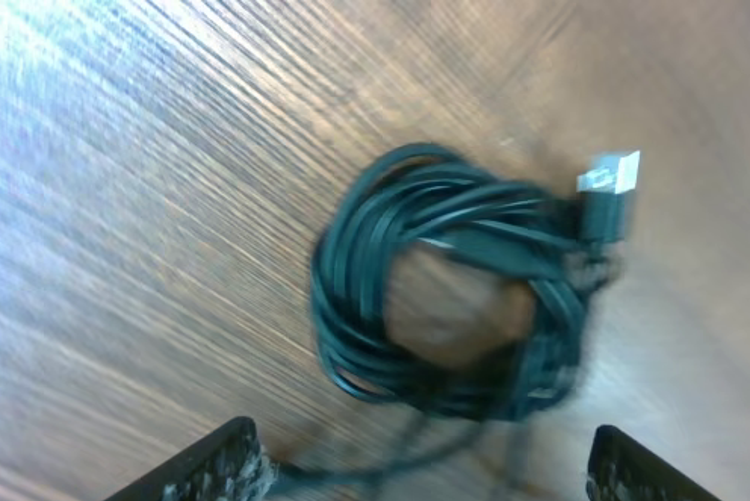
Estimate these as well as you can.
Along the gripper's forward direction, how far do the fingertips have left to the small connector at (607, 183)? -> 10.0 cm
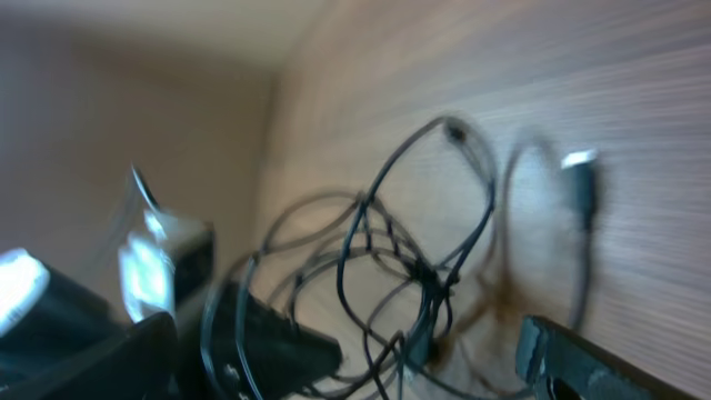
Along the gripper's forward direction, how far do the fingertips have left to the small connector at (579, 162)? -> 10.9 cm
